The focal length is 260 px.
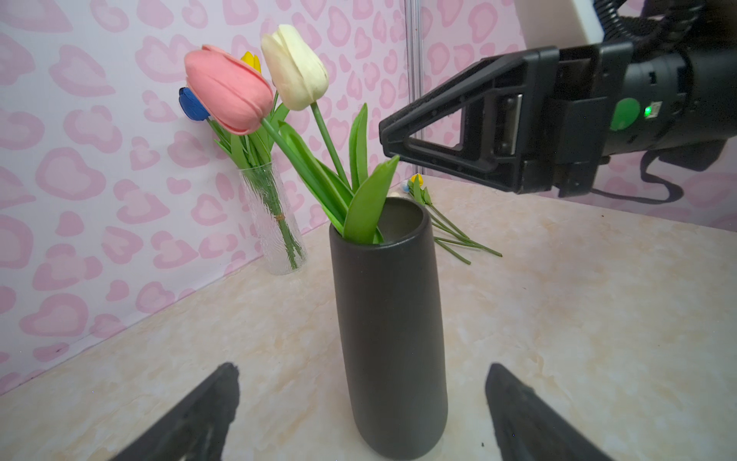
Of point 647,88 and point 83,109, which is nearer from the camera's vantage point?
point 647,88

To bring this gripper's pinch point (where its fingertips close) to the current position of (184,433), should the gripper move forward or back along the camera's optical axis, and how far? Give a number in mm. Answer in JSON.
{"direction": "back", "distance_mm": 28}

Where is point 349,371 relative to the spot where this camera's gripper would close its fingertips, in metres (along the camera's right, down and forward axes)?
(-0.006, 0.056, 0.115)

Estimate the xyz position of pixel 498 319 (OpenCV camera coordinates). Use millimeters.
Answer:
(187, 113, 346)

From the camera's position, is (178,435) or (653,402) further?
(653,402)

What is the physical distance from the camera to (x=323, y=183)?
0.539 ft

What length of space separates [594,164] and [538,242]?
15.85 inches

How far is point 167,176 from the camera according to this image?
0.462 m

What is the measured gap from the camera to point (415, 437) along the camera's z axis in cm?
21.6

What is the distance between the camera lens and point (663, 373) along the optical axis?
0.262 metres

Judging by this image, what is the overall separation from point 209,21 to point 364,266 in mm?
536

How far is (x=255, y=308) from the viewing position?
440 millimetres

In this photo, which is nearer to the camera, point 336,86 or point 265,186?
point 265,186

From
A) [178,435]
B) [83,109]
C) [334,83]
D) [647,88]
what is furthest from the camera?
[334,83]

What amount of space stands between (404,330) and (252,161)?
37.7 centimetres

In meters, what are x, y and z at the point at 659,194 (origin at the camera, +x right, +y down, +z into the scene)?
(0.594, -0.065, 0.507)

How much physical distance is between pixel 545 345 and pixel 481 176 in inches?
10.42

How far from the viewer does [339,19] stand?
0.595 meters

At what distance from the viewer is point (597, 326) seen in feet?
1.035

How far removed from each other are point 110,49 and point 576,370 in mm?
731

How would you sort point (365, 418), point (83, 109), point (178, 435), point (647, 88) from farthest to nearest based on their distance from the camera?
point (83, 109), point (365, 418), point (647, 88), point (178, 435)

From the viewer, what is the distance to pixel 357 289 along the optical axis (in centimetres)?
16.2

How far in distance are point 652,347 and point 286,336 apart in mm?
443

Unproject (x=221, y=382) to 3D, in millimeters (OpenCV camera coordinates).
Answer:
(-44, 46, 83)

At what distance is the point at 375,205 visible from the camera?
0.142 m

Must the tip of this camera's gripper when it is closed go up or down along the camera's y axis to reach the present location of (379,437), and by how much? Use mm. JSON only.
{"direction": "down", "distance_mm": 116}

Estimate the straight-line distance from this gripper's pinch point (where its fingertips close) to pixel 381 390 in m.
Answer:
0.118
